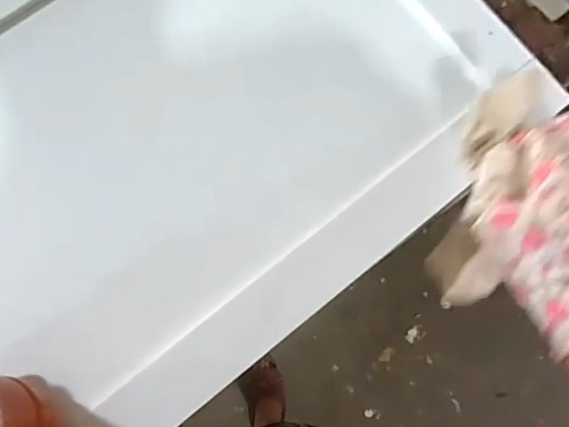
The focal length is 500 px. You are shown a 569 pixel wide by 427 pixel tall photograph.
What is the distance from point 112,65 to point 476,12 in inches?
11.42

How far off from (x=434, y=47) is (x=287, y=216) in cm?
17.0

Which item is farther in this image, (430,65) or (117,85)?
(430,65)

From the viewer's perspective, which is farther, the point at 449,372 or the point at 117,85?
the point at 449,372

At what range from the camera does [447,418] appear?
1.289m

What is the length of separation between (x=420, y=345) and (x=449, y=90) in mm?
997

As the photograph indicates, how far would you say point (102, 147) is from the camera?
0.366 metres

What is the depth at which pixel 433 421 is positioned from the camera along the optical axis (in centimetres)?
128.3

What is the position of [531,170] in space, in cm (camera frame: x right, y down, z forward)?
(15.2, -2.3, 37.6)

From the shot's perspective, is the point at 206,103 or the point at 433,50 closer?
the point at 206,103

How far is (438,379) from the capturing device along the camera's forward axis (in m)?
1.304

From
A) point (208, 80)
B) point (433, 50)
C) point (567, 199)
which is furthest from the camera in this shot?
point (433, 50)

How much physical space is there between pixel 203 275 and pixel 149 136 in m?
0.118

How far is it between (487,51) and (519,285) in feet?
0.629

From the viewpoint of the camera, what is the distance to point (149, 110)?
382 mm

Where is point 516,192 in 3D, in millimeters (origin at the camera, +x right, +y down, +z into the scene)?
(145, -9, 376)

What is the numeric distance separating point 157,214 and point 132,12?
14.9cm

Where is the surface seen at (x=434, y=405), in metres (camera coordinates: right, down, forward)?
(0.353, 0.480, 1.284)

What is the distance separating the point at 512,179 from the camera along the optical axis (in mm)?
381

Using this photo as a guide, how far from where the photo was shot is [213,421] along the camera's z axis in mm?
1099

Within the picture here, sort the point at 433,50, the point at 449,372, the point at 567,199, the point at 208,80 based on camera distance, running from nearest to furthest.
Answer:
the point at 567,199 → the point at 208,80 → the point at 433,50 → the point at 449,372

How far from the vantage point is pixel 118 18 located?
370 millimetres

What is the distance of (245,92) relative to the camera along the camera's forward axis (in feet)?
1.347
